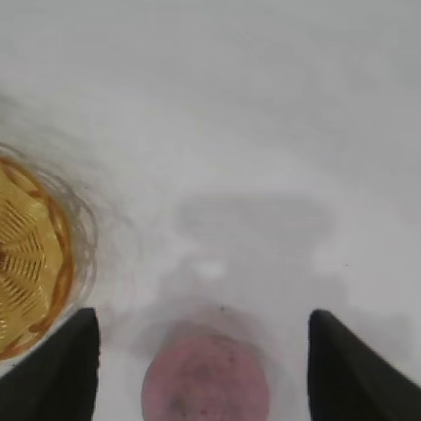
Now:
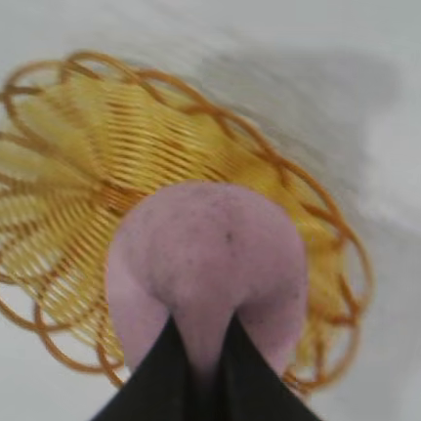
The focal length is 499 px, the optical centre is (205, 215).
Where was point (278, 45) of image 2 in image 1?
[40, 100]
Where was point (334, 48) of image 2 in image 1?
[79, 97]
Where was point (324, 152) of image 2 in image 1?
[84, 170]
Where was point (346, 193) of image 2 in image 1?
[105, 198]
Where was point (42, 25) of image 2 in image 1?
out of view
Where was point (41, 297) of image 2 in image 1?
out of view
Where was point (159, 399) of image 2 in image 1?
on the gripper
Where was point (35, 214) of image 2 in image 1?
out of view
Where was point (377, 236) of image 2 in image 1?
[133, 226]
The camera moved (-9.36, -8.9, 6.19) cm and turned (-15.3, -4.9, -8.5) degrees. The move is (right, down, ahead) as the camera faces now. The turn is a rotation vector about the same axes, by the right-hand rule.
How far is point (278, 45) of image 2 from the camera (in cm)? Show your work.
In image 1: (40, 100)
Lens distortion: small
Without the rotation = (40, 100) rotated by (15.3, 4.9, 8.5) degrees = (101, -71)
Parallax in x = 101 - 278 = -177 px
Pixels from centre = 101 - 205 = -104 px
Depth = (focal length * move right - pixels from centre * move ahead) / parallax = (499 * (-9.36) - (-104) * 6.19) / (-177) = (-4670.64 - (-643.76)) / (-177) = -4026.88 / (-177) = 22.8 cm
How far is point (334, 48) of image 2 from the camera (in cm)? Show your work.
In image 1: (79, 97)
Lens distortion: small
Without the rotation = (79, 97) rotated by (15.3, 4.9, 8.5) degrees = (143, -70)
Parallax in x = 143 - 334 = -191 px
Pixels from centre = 143 - 205 = -62 px
Depth = (focal length * move right - pixels from centre * move ahead) / parallax = (499 * (-9.36) - (-62) * 6.19) / (-191) = (-4670.64 - (-383.78)) / (-191) = -4286.86 / (-191) = 22.4 cm
